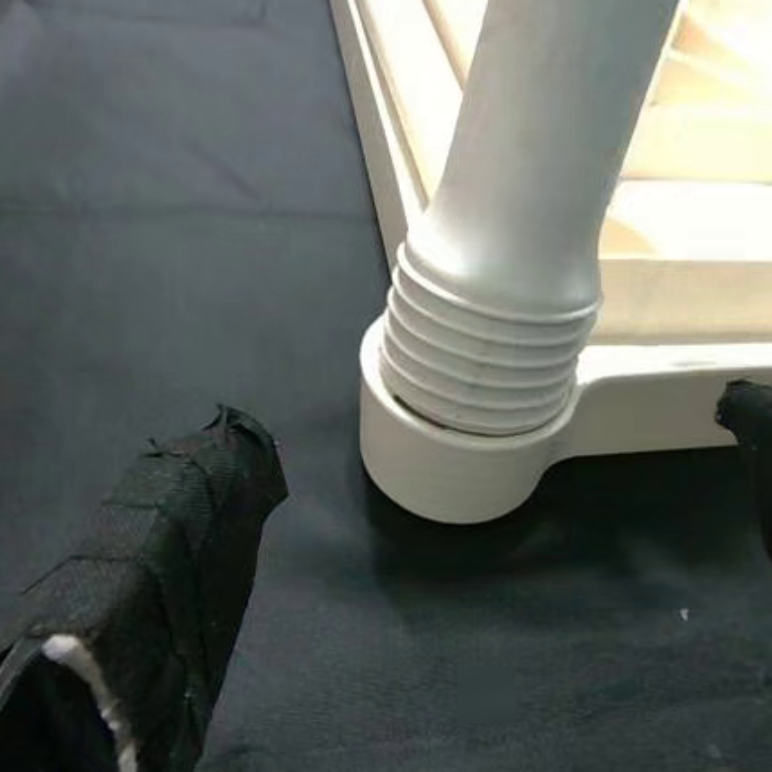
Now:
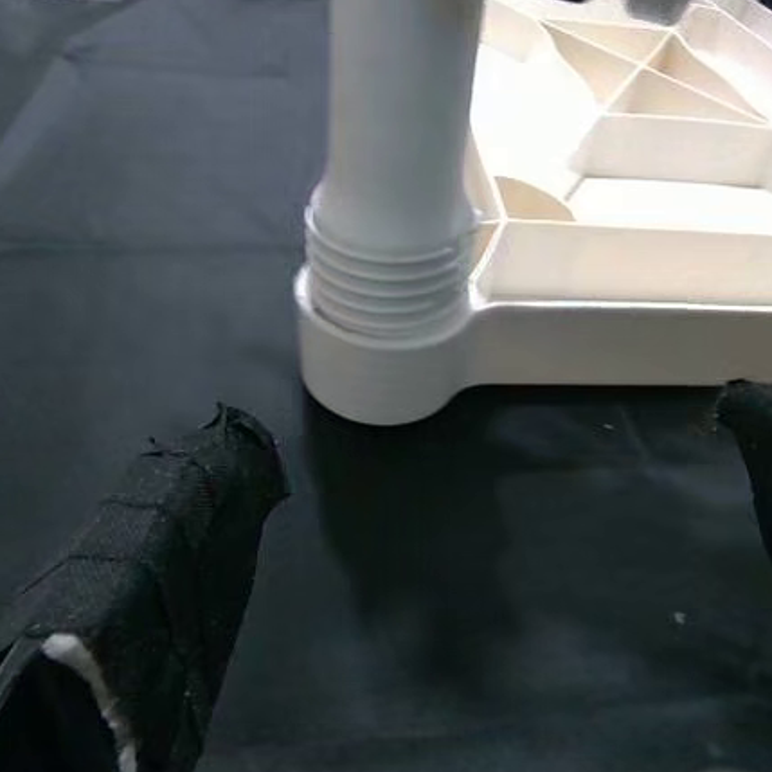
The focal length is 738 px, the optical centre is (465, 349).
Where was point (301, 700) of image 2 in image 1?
[291, 711]
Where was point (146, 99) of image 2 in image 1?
[115, 50]
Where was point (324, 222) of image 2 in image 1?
moved
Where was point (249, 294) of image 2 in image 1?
[229, 263]
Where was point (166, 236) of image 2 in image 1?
[138, 199]
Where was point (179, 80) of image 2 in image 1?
[150, 29]
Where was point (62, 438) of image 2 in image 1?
[24, 419]
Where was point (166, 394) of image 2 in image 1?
[139, 372]
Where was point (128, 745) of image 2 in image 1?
on the gripper
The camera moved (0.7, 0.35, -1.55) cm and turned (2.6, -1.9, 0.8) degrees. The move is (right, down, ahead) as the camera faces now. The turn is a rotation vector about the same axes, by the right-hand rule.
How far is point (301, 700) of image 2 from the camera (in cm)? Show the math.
Match in image 1: (291, 711)
Lens distortion: small
With the camera's turn undone = (291, 711) rotated by (-2.6, 1.9, -0.8) degrees = (318, 753)
Shift in y = 753 - 700 = 53 px
Pixels from centre = 753 - 349 = 404 px
Depth = (focal length · move down - pixels from centre · move ahead) / shift = (738 · 0.35 - 404 · (-1.55)) / 53 = (258.3 - (-626.2)) / 53 = 884.5 / 53 = 16.7 cm
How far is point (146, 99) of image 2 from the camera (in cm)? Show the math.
Match in image 1: (115, 50)
Lens distortion: small
With the camera's turn undone = (115, 50) rotated by (-2.6, 1.9, -0.8) degrees = (146, 97)
Shift in y = 97 - 99 = -2 px, too small to triangulate
Depth by eye ≈ 40.0 cm
